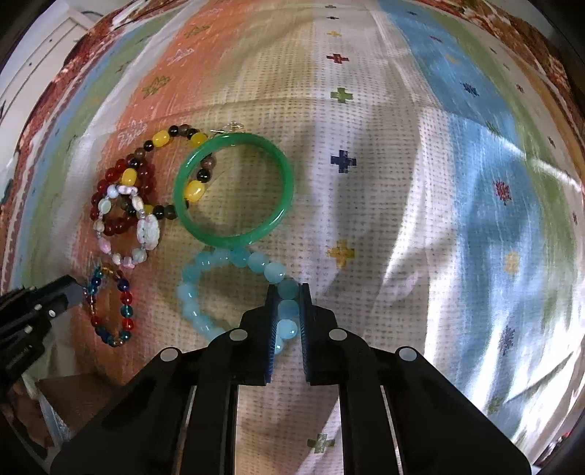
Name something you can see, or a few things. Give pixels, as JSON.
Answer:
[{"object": "aqua bead bracelet", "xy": [205, 289]}]

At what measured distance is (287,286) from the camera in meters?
0.117

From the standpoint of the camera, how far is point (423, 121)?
12.7cm

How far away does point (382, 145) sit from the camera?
12.7 centimetres

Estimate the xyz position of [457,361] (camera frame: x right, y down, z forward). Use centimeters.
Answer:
(10.5, 7.7, 9.8)

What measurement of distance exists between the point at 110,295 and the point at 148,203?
7.8 centimetres

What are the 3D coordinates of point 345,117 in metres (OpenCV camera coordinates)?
(0.037, -0.084, 0.135)

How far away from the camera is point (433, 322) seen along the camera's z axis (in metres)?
0.104

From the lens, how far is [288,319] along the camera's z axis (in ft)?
0.355

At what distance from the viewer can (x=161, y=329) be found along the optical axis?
11.9cm

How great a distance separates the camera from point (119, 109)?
17.2cm

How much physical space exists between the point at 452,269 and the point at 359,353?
0.088 m

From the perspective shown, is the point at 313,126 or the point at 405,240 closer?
the point at 405,240

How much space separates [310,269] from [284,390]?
0.071m

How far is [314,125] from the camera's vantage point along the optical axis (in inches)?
5.33

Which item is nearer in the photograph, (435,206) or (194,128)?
(435,206)

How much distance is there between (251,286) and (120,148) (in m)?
0.184
